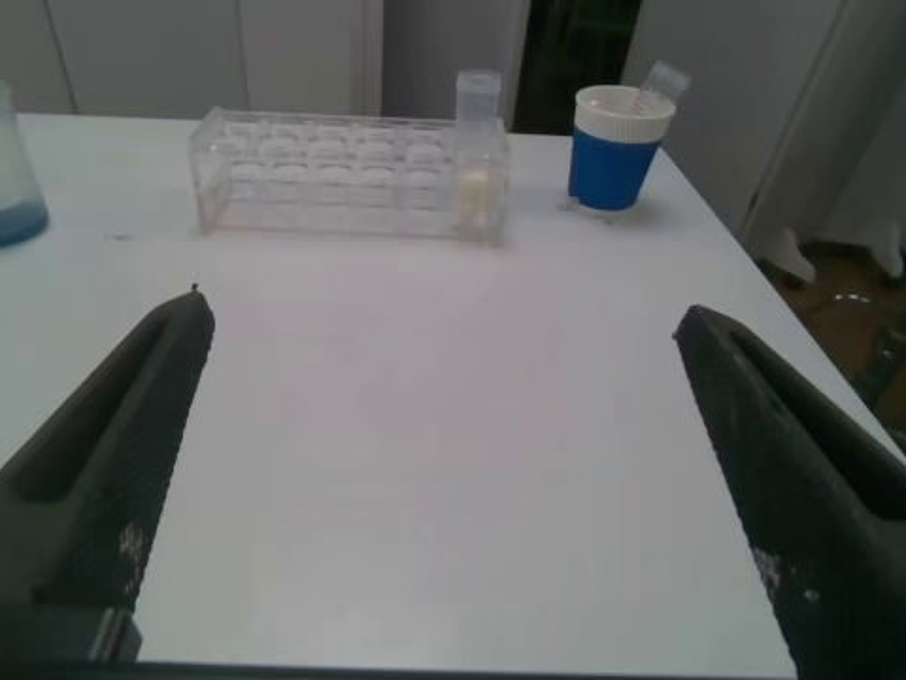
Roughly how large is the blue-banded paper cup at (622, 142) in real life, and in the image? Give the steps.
Actual size ~ 10.1 cm
Edges: (616, 210), (627, 87)
Size in the image = sqrt((627 - 616)**2 + (210 - 87)**2) = 123 px
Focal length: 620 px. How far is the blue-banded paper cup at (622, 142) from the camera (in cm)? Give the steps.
Depth = focal length * actual size / size in the image = 620 * 10.1 / 123 = 50.9 cm
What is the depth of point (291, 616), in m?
0.25
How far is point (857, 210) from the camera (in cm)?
173.8
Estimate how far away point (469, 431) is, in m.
0.33
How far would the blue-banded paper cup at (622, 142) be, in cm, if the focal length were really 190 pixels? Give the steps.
Depth = focal length * actual size / size in the image = 190 * 10.1 / 123 = 15.6 cm
